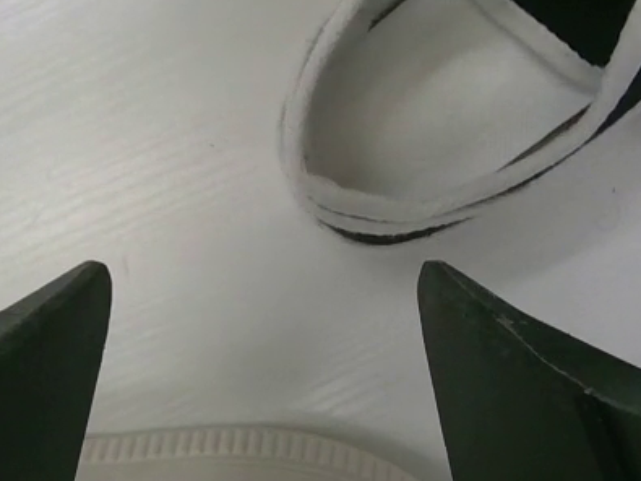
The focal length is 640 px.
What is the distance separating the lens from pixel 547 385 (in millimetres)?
85

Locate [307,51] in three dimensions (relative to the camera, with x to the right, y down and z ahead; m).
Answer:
(-0.005, -0.069, 0.229)

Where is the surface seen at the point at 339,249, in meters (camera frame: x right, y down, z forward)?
(0.007, 0.003, 0.239)

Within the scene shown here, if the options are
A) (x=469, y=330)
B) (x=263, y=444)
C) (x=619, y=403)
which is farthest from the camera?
(x=263, y=444)

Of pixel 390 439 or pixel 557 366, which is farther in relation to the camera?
pixel 390 439

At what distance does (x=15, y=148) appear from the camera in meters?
0.228

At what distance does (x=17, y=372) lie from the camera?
0.308ft

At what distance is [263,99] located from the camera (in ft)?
0.762

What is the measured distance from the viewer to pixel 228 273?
0.237 m

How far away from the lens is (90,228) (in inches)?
9.16

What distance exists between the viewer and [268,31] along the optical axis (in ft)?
0.754

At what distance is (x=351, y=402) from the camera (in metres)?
0.244

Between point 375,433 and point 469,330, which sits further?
point 375,433

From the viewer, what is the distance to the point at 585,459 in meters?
0.076

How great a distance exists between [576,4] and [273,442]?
173 millimetres

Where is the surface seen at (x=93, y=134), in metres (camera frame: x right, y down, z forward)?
(-0.085, -0.039, 0.230)

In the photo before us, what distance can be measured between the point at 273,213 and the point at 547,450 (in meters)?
0.162

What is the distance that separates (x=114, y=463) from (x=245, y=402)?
0.051 m

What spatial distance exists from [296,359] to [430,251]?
0.065 meters

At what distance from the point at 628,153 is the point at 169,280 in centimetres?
17.8

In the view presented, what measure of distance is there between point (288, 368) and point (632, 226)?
0.457 ft

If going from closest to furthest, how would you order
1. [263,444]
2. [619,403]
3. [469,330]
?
[619,403] → [469,330] → [263,444]

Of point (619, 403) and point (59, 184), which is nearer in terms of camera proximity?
point (619, 403)
